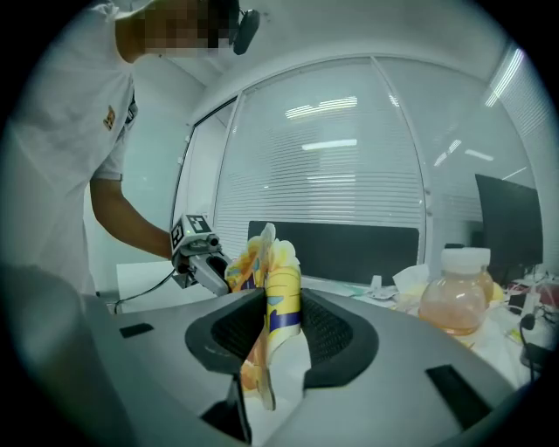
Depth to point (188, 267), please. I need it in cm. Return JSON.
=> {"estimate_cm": 23.6}
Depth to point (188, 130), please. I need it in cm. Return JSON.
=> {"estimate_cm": 138.1}
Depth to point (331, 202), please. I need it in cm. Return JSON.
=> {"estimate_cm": 57.9}
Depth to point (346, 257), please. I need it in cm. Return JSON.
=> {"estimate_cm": 50.7}
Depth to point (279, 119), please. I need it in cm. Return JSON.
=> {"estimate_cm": 76.8}
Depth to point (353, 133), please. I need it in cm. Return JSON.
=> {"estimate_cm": 55.7}
